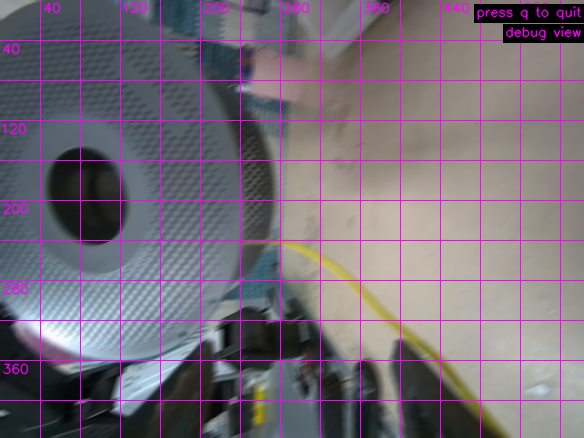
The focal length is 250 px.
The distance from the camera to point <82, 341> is 16.4 centimeters.
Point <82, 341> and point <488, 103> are 30.9 centimeters apart.
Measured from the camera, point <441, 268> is 19.7 centimeters away.
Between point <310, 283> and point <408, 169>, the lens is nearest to point <408, 169>.
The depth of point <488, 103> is 16.5 centimeters.
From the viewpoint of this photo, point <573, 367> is 12.0 centimeters away.
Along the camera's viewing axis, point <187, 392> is 7.5 centimeters out.
